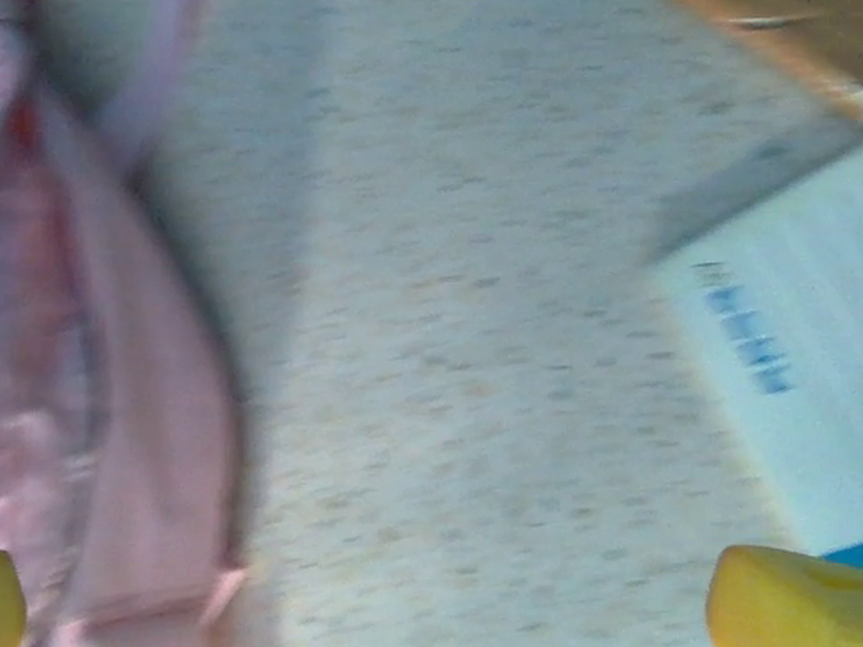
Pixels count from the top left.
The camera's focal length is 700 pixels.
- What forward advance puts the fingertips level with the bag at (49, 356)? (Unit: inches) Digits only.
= 5.0
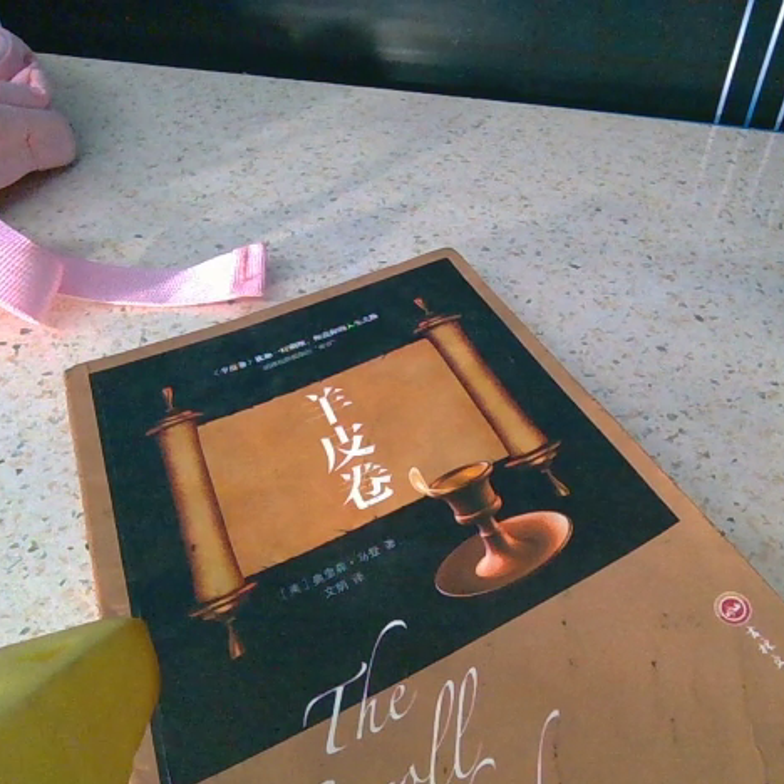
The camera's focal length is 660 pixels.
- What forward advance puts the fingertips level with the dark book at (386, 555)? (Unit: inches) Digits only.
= 2.7
